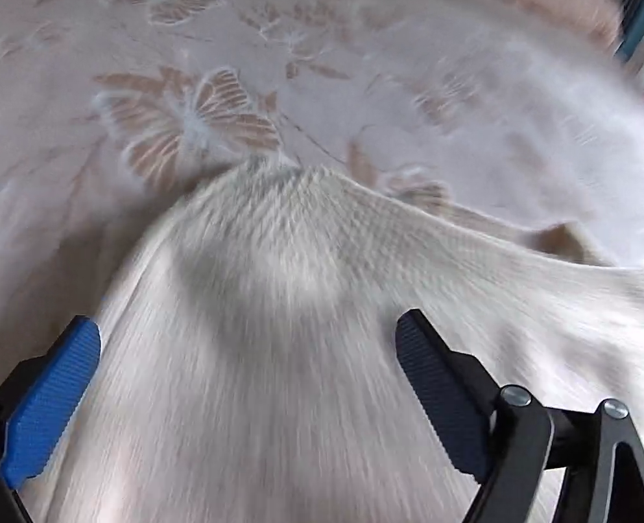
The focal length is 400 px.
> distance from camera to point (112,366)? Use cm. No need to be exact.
13 centimetres
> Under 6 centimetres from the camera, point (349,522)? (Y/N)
N
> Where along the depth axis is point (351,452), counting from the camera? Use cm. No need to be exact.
15 centimetres
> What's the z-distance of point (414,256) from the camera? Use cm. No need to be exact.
21 centimetres
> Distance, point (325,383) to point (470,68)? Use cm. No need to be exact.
41 centimetres
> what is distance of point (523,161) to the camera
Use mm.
340 millimetres
